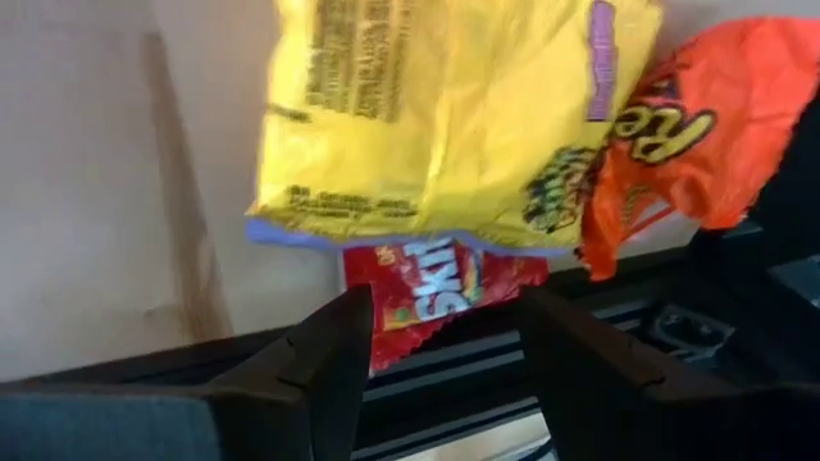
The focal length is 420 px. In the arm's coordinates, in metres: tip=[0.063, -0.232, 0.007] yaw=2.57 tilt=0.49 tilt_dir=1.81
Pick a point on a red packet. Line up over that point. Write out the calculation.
Red packet: at (442, 293)
Going straight down, the gripper lands at: (439, 287)
Error right in the picture ≈ 0.000 m
Error up in the picture ≈ -0.002 m
Picture right, in the arm's axes = (cos(yaw), sin(yaw)) = (cos(2.57), sin(2.57)) = (-0.841, 0.541)
Picture up, in the arm's axes = (-sin(yaw), cos(yaw)) = (-0.541, -0.841)
Move = error right × picture right + error up × picture up = 0.000 × (-0.841, 0.541) + (-0.002) × (-0.541, -0.841) = (0.001, 0.002) m
Target = tip + move = (0.063, -0.232) + (0.001, 0.002) = (0.064, -0.230) m
Distance to move = √(0.001² + 0.002²) = 0.002 m
Lined up to begin with (within 0.02 m)? 0.002 < 0.02, so yes
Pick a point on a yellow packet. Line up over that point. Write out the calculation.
Yellow packet: at (436, 115)
Going straight down, the gripper lands at: (439, 287)
Error right in the picture ≈ -0.006 m
Error up in the picture ≈ 0.053 m
Picture right, in the arm's axes = (cos(yaw), sin(yaw)) = (cos(2.57), sin(2.57)) = (-0.841, 0.541)
Picture up, in the arm's axes = (-sin(yaw), cos(yaw)) = (-0.541, -0.841)
Move = error right × picture right + error up × picture up = -0.006 × (-0.841, 0.541) + 0.053 × (-0.541, -0.841) = (-0.024, -0.048) m
Target = tip + move = (0.063, -0.232) + (-0.024, -0.048) = (0.039, -0.280) m
Distance to move = √((-0.024)² + (-0.048)²) = 0.054 m
Lined up to begin with (within 0.02 m)? 0.054 ≥ 0.02, so no
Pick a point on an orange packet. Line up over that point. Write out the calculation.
Orange packet: at (686, 135)
Going straight down, the gripper lands at: (439, 287)
Error right in the picture ≈ 0.051 m
Error up in the picture ≈ 0.044 m
Picture right, in the arm's axes = (cos(yaw), sin(yaw)) = (cos(2.57), sin(2.57)) = (-0.841, 0.541)
Picture up, in the arm's axes = (-sin(yaw), cos(yaw)) = (-0.541, -0.841)
Move = error right × picture right + error up × picture up = 0.051 × (-0.841, 0.541) + 0.044 × (-0.541, -0.841) = (-0.067, -0.009) m
Target = tip + move = (0.063, -0.232) + (-0.067, -0.009) = (-0.004, -0.241) m
Distance to move = √((-0.067)² + (-0.009)²) = 0.068 m
Lined up to begin with (within 0.02 m)? 0.068 ≥ 0.02, so no
